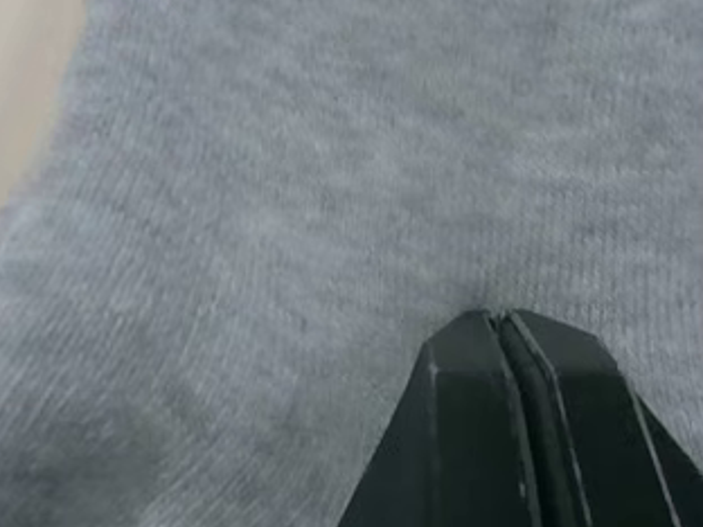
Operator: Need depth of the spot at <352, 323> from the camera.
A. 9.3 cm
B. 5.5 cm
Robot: A
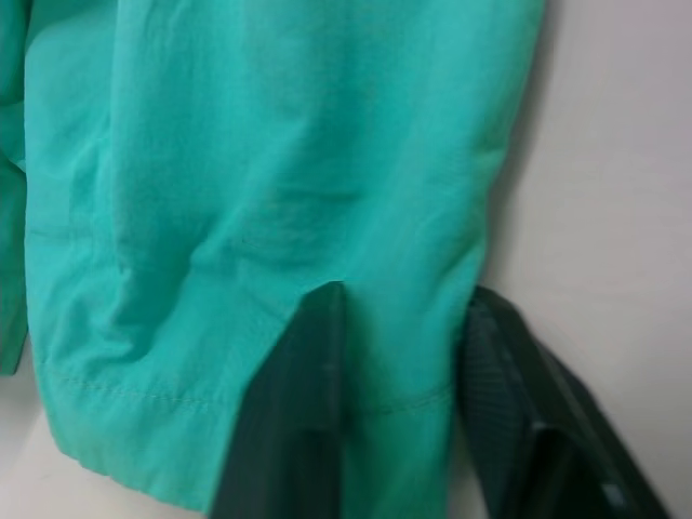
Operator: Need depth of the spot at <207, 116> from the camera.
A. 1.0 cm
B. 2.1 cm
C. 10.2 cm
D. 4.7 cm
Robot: C
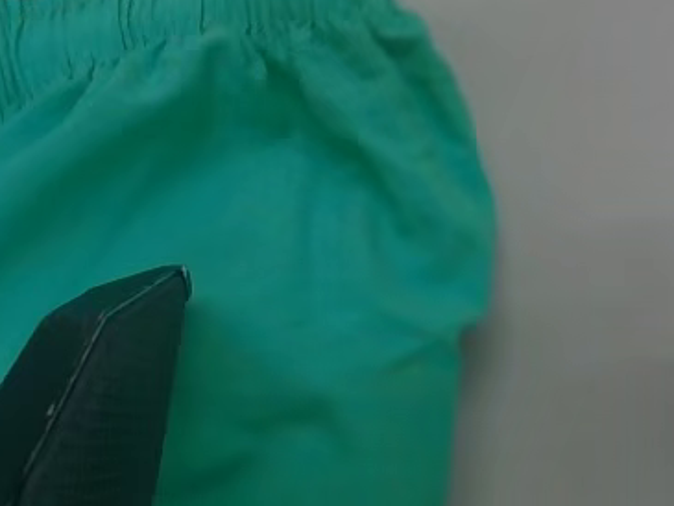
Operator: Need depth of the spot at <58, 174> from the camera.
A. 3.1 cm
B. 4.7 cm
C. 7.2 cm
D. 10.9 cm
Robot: D
